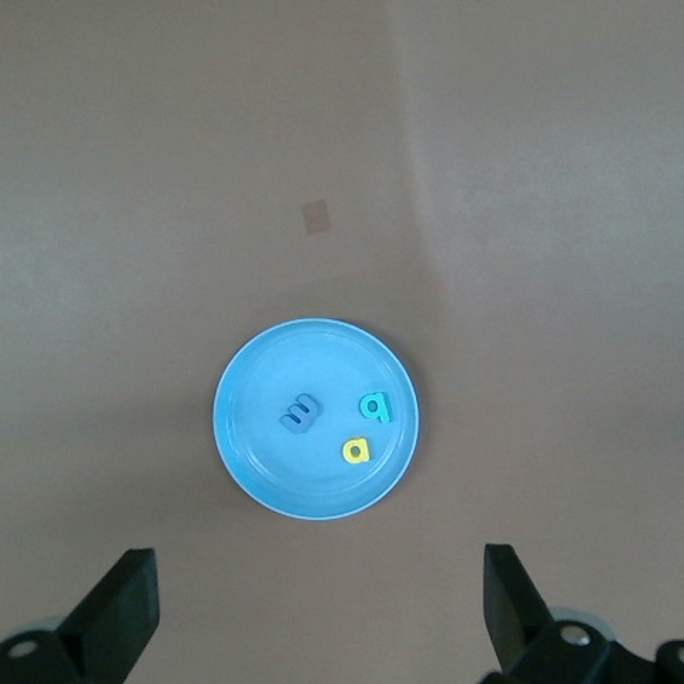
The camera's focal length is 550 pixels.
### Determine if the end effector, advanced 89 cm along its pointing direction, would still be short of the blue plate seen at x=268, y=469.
no

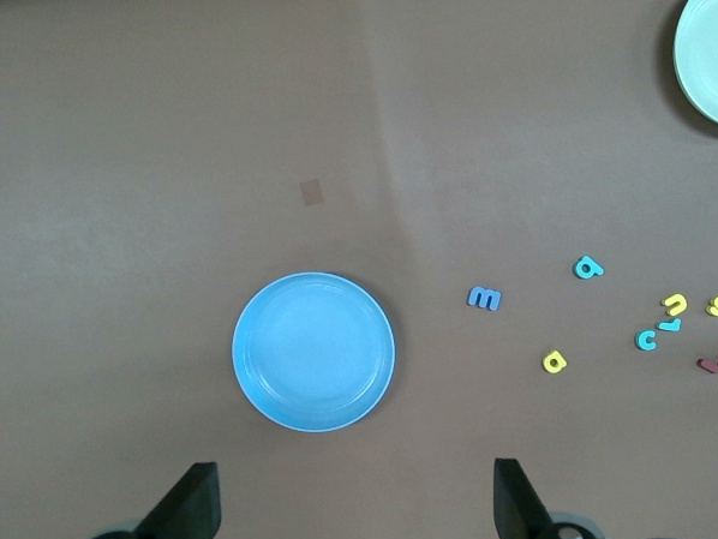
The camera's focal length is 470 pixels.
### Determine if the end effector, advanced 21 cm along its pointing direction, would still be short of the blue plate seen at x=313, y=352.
yes

